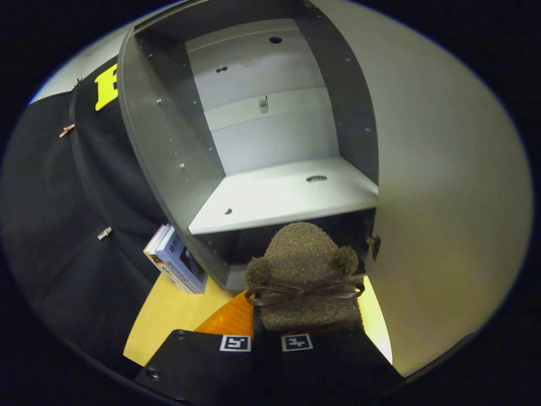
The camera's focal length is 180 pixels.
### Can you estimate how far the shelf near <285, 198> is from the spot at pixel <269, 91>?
I'd say 350 millimeters.

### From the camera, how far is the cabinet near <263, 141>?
Maybe 483 millimeters.

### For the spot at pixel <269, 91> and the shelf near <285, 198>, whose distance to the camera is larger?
I'd go with the spot at pixel <269, 91>.

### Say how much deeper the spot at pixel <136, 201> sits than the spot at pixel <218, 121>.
About 187 millimeters.

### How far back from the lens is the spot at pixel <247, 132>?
The camera is 470 millimeters from the spot at pixel <247, 132>.

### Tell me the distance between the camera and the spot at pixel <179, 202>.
That's 298 millimeters.

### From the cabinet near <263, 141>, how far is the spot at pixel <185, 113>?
Close to 234 millimeters.

